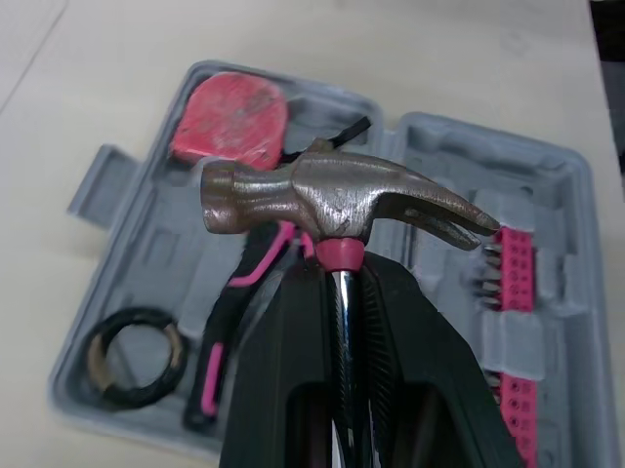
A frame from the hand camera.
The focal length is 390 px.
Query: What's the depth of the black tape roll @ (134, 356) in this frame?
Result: 17.6 centimeters
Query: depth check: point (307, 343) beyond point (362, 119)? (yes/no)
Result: no
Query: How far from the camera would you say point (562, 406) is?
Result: 16.8 centimeters
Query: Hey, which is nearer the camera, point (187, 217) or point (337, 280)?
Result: point (337, 280)
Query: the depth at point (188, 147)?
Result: 21.7 centimeters
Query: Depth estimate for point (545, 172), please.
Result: 21.5 centimeters
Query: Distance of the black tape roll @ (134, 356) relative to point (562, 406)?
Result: 19.4 centimeters
